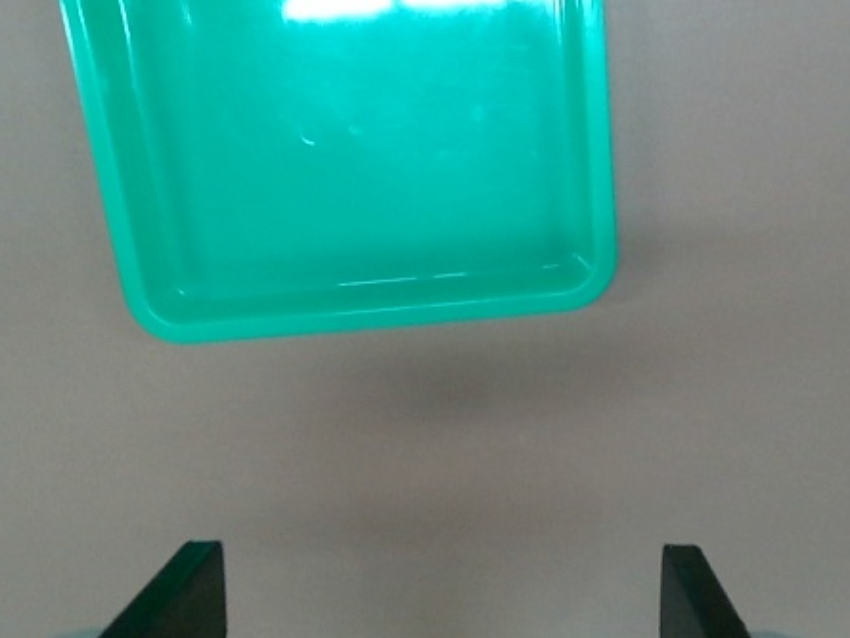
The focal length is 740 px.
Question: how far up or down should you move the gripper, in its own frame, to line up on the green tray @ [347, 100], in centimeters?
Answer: up by 15.2

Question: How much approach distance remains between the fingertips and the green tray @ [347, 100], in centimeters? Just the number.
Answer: 34.2

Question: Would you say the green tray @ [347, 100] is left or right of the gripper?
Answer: left

